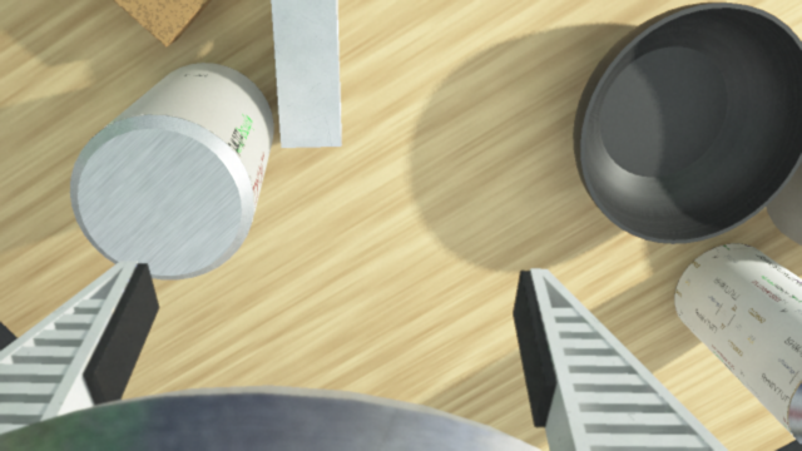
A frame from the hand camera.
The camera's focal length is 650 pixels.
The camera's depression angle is 66 deg.
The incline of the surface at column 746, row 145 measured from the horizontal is 44 deg.
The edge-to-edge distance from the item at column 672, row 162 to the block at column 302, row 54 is 0.121 m.
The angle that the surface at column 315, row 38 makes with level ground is 0 deg.
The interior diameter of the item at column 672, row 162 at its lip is 0.123 m.
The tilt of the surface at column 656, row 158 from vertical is 90 deg.
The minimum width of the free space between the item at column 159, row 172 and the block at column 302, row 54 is 0.006 m.
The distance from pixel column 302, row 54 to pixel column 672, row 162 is 0.226 m.
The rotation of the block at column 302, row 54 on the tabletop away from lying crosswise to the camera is 90 deg.
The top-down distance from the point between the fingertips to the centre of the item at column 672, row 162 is 0.193 m.
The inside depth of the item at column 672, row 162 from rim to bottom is 0.039 m.
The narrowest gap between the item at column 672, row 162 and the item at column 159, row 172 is 0.157 m.
